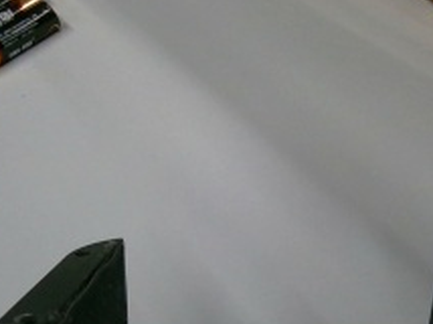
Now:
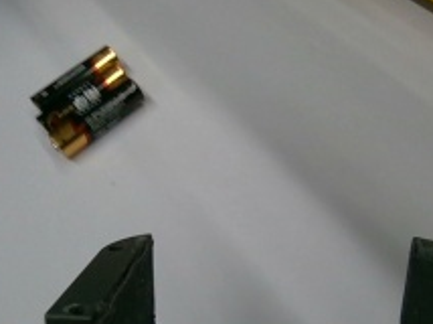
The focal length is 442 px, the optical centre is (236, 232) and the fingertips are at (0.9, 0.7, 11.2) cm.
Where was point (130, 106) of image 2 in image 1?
[45, 28]
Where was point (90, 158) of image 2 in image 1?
[3, 76]
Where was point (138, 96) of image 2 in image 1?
[53, 19]
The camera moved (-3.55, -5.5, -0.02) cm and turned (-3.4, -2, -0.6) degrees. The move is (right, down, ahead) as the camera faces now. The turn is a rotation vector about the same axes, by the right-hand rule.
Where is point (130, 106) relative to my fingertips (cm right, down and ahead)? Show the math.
Same point in image 1: (45, 28)
Lens distortion: small
Corrected for the turn = (45, 28) rotated by (3.4, 2, 0.6) degrees = (60, -3)
Shift in y = -3 - 106 = -109 px
Pixels from centre = -3 - 232 = -235 px
Depth = (focal length * move down - pixels from centre * move ahead) / shift = (442 * (-5.5) - (-235) * (-0.02)) / (-109) = (-2431 - 4.7) / (-109) = -2435.7 / (-109) = 22.3 cm
Right of the camera = (x - centre x) * depth / focal length = (130 - 236) * 22.3 / 442 = -5.3 cm
Down from the camera = (y - centre y) * depth / focal length = (106 - 232) * 22.3 / 442 = -6.4 cm
Offset = (right, down, depth) - fingertips = (-5.3, -6.4, 22.3) - (0.9, 0.7, 11.2) = (-6.2, -7.1, 11.1) cm
If I closed now, would that point be between the fingertips? no
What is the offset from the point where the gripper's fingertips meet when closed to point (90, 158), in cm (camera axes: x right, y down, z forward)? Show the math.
Same point in image 1: (3, 76)
Lens distortion: small
Corrected for the turn = (3, 76) rotated by (3.4, 2, 0.6) degrees = (19, 47)
Shift in y = 47 - 158 = -111 px
Pixels from centre = 47 - 232 = -185 px
Depth = (focal length * move down - pixels from centre * move ahead) / shift = (442 * (-5.5) - (-185) * (-0.02)) / (-111) = (-2431 - 3.7) / (-111) = -2434.7 / (-111) = 21.9 cm
Right of the camera = (x - centre x) * depth / focal length = (90 - 236) * 21.9 / 442 = -7.2 cm
Down from the camera = (y - centre y) * depth / focal length = (158 - 232) * 21.9 / 442 = -3.7 cm
Offset = (right, down, depth) - fingertips = (-7.2, -3.7, 21.9) - (0.9, 0.7, 11.2) = (-8.1, -4.4, 10.7) cm
If I closed now, would that point be between the fingertips? no
